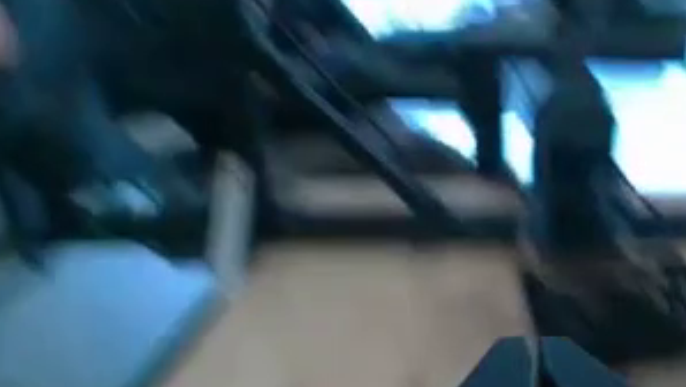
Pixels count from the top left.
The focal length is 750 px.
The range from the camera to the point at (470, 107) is 50.3 inches.
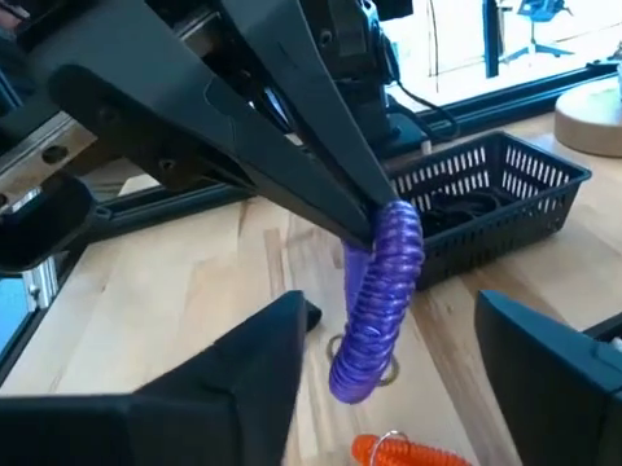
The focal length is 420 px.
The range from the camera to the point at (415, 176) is 14.3 inches.
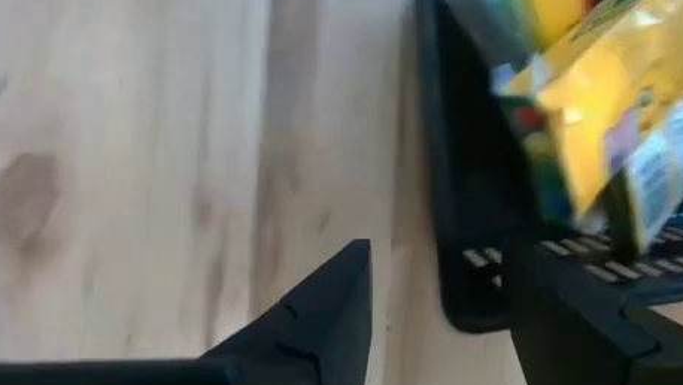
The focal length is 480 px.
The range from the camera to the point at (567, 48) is 4.1 inches.
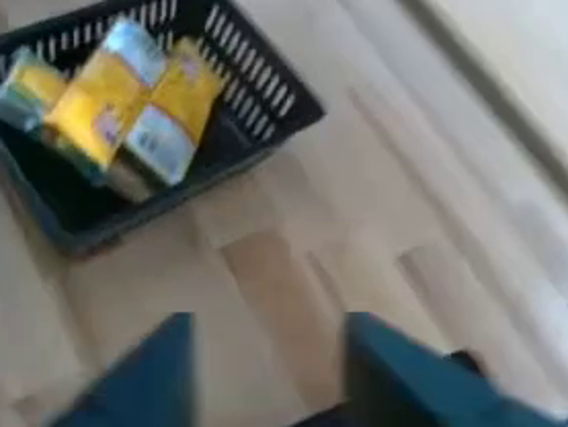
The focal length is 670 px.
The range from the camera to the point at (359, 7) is 19.2 inches.
